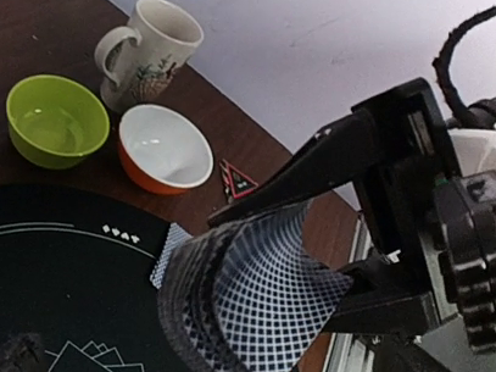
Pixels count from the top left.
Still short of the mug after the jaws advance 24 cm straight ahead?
yes
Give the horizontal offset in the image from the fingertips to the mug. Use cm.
left: 8.5 cm
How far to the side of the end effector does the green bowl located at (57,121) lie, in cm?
left: 17.6 cm
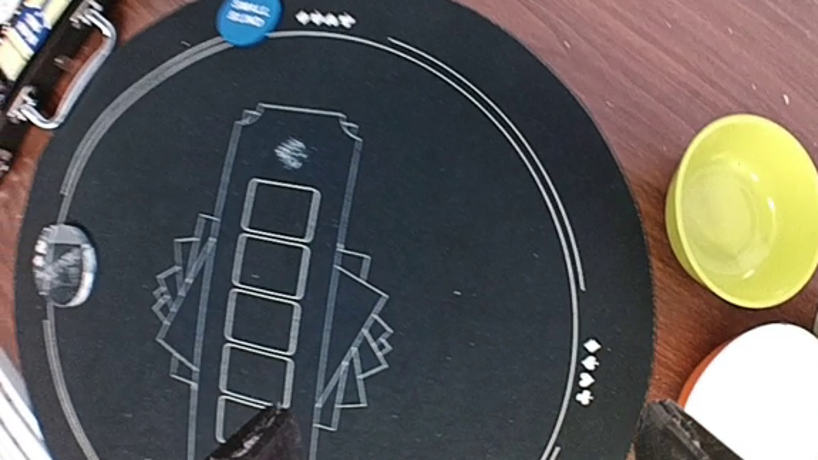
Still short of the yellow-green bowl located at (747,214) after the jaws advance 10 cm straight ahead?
yes
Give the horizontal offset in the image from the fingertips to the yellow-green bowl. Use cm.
right: 18.9 cm
